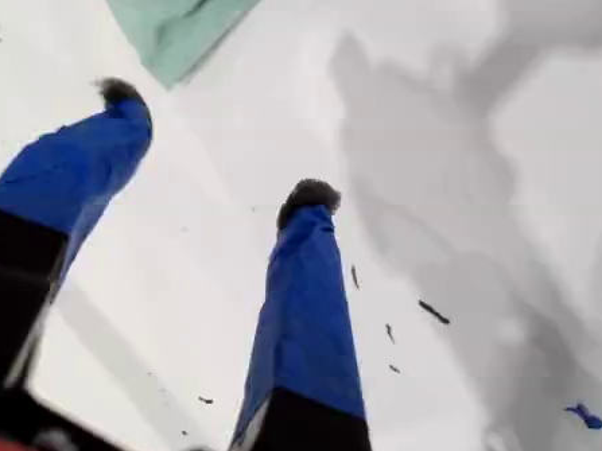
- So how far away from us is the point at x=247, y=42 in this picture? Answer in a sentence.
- The range from the camera to the point at x=247, y=42 is 29.7 cm.
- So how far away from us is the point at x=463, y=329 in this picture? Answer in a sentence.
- The range from the camera to the point at x=463, y=329 is 26.9 cm.
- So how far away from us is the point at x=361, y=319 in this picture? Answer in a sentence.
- The range from the camera to the point at x=361, y=319 is 29.6 cm.
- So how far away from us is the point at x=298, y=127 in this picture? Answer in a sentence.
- The range from the camera to the point at x=298, y=127 is 29.5 cm.
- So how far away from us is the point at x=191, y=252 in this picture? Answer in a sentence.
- The range from the camera to the point at x=191, y=252 is 35.4 cm.
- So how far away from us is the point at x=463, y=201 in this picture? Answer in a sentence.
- The range from the camera to the point at x=463, y=201 is 25.6 cm.
